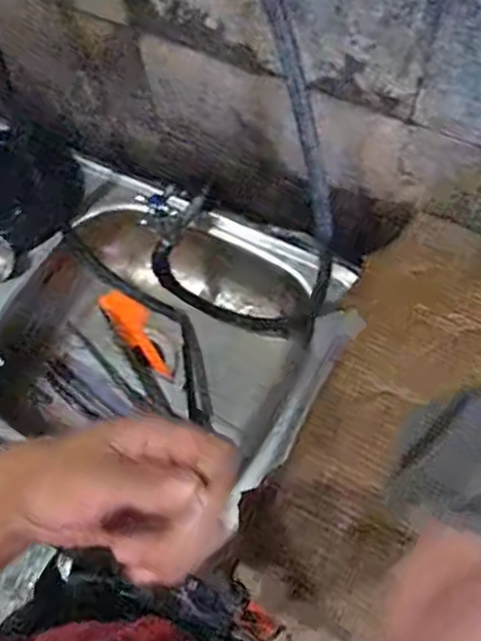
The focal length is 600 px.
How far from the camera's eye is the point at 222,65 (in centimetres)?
61.3

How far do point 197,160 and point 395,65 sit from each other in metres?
0.305

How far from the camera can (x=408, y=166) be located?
22.99 inches

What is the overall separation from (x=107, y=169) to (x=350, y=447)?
21.38 inches

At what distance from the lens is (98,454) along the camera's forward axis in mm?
321

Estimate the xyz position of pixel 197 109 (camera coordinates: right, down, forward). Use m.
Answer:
(-0.048, -0.239, 0.681)

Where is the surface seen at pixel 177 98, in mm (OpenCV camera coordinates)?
(-72, -253, 689)

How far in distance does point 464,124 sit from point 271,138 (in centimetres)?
20.3

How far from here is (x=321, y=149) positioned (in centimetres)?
60.7

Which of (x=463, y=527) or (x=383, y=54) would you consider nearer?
(x=463, y=527)

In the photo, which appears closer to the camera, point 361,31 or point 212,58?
point 361,31

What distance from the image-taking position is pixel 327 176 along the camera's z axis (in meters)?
0.625

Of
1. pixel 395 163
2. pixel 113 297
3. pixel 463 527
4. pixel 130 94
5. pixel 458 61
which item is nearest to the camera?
pixel 463 527

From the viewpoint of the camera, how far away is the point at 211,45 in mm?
595

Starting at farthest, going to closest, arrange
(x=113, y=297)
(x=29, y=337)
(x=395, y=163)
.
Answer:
(x=113, y=297) > (x=29, y=337) > (x=395, y=163)

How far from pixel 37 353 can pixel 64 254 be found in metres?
0.138

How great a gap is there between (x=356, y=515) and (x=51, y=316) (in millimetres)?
512

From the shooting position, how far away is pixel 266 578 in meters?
0.466

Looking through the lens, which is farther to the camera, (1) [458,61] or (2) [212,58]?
(2) [212,58]

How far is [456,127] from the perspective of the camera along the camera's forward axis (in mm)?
521

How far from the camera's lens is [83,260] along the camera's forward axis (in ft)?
2.781

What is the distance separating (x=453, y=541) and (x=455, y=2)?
0.374 m

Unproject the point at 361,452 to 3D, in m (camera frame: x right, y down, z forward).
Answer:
(0.101, 0.109, 0.498)
